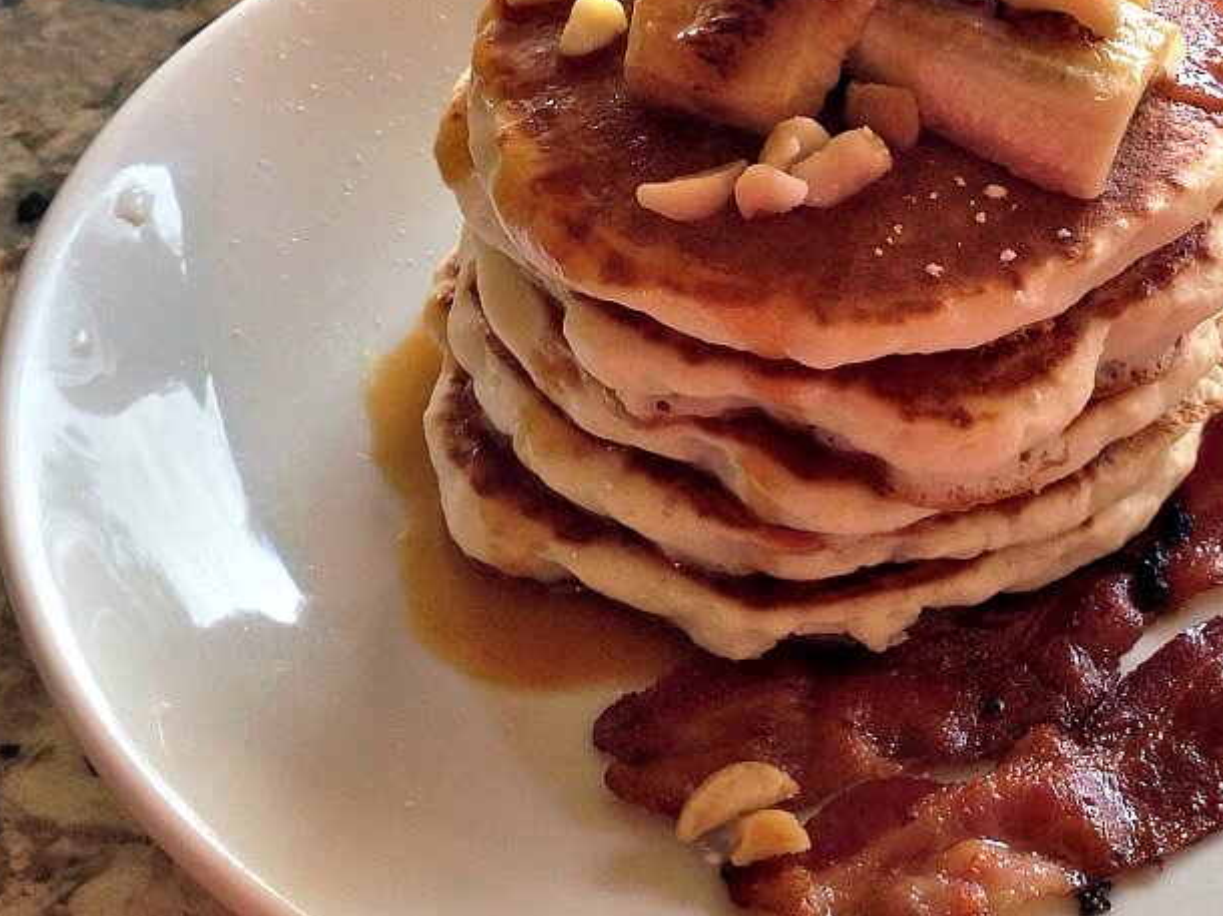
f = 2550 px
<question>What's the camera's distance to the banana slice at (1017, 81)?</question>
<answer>35.9 cm</answer>
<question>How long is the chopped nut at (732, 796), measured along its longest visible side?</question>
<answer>1.7 cm</answer>
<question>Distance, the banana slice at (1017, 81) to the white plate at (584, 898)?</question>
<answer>12.8 cm</answer>
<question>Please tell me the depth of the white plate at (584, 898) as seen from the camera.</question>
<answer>34.4 cm</answer>
